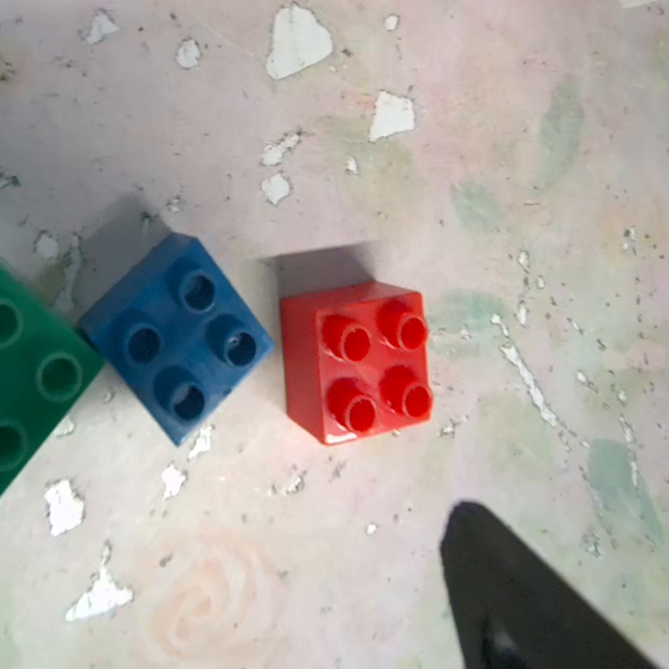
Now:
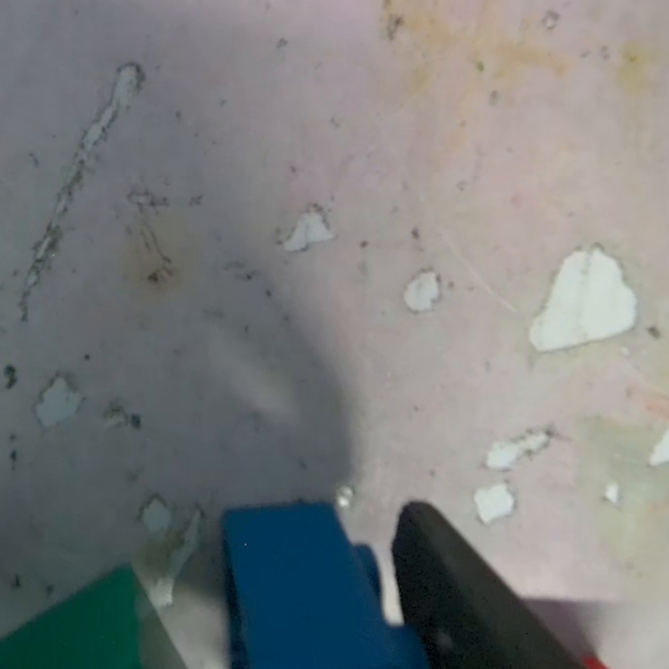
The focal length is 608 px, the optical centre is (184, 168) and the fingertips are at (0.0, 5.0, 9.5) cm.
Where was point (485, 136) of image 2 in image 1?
out of view
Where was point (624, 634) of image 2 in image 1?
[388, 260]
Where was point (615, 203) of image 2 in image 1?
out of view
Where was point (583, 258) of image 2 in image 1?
[287, 13]
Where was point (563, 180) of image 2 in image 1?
out of view
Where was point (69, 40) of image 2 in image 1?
out of view
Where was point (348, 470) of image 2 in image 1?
[171, 186]
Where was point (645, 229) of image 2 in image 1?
out of view
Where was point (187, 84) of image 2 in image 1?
out of view
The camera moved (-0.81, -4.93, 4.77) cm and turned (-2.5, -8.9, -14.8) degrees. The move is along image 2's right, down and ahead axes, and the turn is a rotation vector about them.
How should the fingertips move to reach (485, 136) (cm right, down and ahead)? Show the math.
Same point in image 1: out of view, so can't triangulate
Depth by eye: about 10.2 cm
Right of the camera = (x - centre x) * depth / focal length = (485 - 184) * 10.2 / 608 = 5.0 cm
Down from the camera = (y - centre y) * depth / focal length = (136 - 168) * 10.2 / 608 = -0.5 cm
From the fingertips = (right, down, depth) - fingertips = (5.0, -0.5, 10.2) - (0.0, 5.0, 9.5) = (5.0, -5.5, 0.7) cm
If I closed now, would that point be between the fingertips? no
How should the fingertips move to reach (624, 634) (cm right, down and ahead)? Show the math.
Same point in image 1: (388, 260)
Lens distortion: small
Corrected for the turn = (388, 260) rotated by (2.5, 8.9, 14.8) degrees = (467, 303)
Parallax in y = 303 - 634 = -331 px
Pixels from centre = 303 - 168 = 135 px
Depth = (focal length * move down - pixels from centre * move ahead) / parallax = (608 * (-4.93) - 135 * 4.77) / (-331) = (-2997.44 - 643.95) / (-331) = -3641.39 / (-331) = 11.0 cm
Right of the camera: about 8.0 cm
Down from the camera: about 7.9 cm
From the fingertips = (right, down, depth) - fingertips = (8.0, 7.9, 11.0) - (0.0, 5.0, 9.5) = (8.0, 2.9, 1.5) cm
If I closed now, would that point be between the fingertips? no
